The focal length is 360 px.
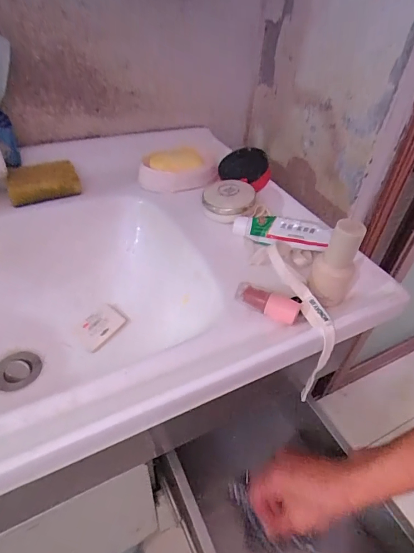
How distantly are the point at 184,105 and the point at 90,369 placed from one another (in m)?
0.496

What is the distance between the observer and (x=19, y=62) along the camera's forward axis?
45.9 centimetres

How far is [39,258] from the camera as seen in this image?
49.7 cm

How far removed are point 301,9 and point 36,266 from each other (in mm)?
497

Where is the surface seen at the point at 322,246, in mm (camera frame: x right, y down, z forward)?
(137, -35, 425)

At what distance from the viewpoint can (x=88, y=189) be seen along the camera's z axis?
0.511 meters

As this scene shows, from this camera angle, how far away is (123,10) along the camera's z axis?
49.1 cm

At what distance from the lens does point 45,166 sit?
1.581 ft

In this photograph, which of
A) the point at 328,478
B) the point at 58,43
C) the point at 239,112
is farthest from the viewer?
the point at 239,112

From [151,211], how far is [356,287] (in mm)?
292

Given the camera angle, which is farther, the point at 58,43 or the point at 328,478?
the point at 58,43

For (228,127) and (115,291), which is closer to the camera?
(115,291)

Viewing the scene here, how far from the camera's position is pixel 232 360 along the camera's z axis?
1.040 feet

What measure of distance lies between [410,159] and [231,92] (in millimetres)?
315

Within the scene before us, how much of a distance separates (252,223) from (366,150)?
0.182 metres

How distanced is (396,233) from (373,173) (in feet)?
0.987

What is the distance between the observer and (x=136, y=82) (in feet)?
1.753

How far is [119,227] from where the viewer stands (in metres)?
0.525

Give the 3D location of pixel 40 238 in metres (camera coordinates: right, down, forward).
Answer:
(-0.230, -0.052, 0.494)

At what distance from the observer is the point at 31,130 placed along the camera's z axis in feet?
1.702

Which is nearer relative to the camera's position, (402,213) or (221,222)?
(221,222)

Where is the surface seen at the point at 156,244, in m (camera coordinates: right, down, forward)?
(-0.072, -0.045, 0.509)

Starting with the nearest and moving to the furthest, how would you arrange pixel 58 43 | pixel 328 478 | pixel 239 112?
pixel 328 478 → pixel 58 43 → pixel 239 112
